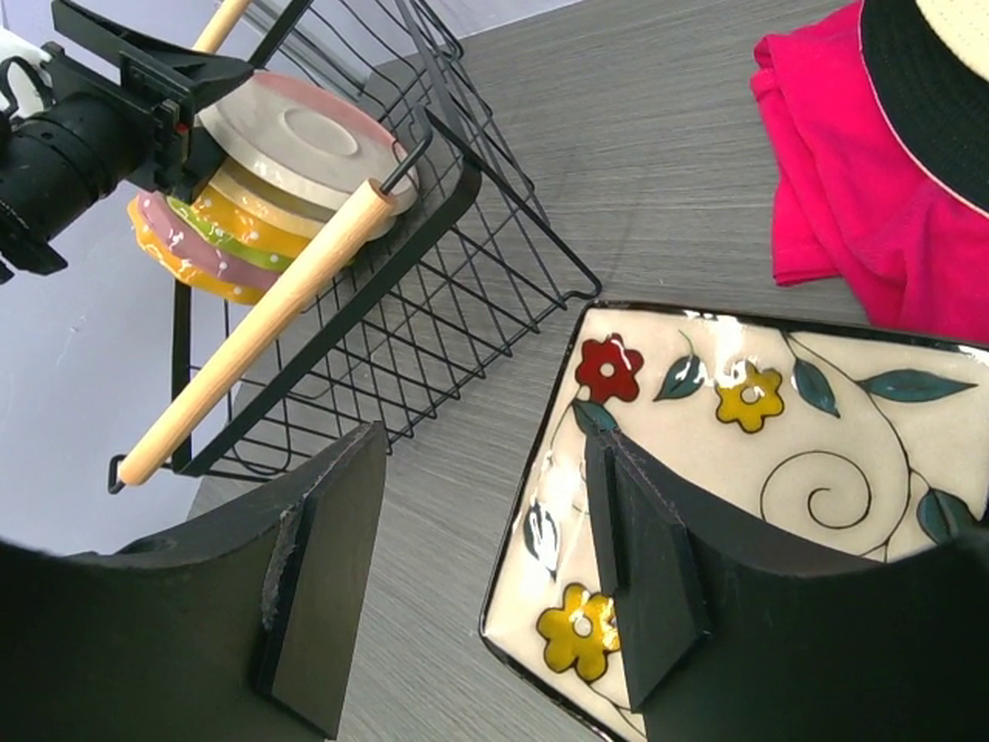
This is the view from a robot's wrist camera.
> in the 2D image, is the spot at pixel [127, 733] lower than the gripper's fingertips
Yes.
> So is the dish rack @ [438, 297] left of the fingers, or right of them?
Left.
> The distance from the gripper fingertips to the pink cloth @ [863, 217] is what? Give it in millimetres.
261 millimetres.
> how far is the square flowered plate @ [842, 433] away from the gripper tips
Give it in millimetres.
188 millimetres.
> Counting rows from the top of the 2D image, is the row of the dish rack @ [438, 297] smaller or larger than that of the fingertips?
Smaller.
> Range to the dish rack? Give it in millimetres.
535 millimetres.
